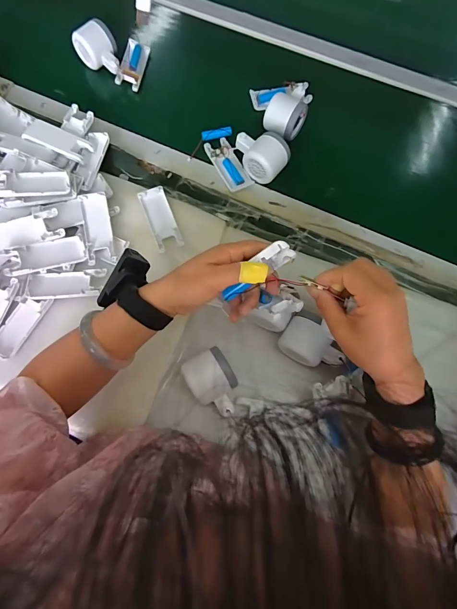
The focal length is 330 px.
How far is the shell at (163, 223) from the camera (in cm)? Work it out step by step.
Edge pixels: (140, 192), (164, 251)
Physical size ≈ 9.6 cm
Size in pixels = √((164 − 140)² + (251 − 192)²) = 64 px
Depth = focal length × physical size / size in pixels = 330 × 9.6 / 64 = 49.5 cm
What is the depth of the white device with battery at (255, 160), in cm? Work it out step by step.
Edge pixels: (204, 151), (290, 152)
Physical size ≈ 13.6 cm
Size in pixels = √((290 − 204)² + (152 − 151)²) = 86 px
Depth = focal length × physical size / size in pixels = 330 × 13.6 / 86 = 52.2 cm
